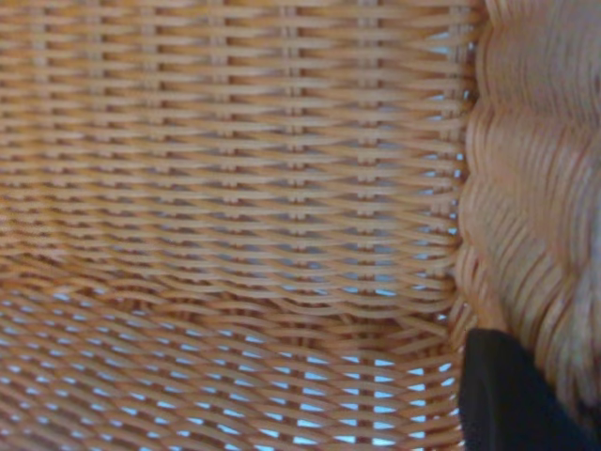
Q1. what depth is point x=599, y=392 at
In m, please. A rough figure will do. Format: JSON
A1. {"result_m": 0.10}

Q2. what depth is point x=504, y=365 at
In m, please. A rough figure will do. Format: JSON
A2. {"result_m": 0.11}

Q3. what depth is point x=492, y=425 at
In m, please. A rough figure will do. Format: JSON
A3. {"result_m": 0.09}

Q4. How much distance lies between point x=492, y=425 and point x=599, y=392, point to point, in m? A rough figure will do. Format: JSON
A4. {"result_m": 0.03}

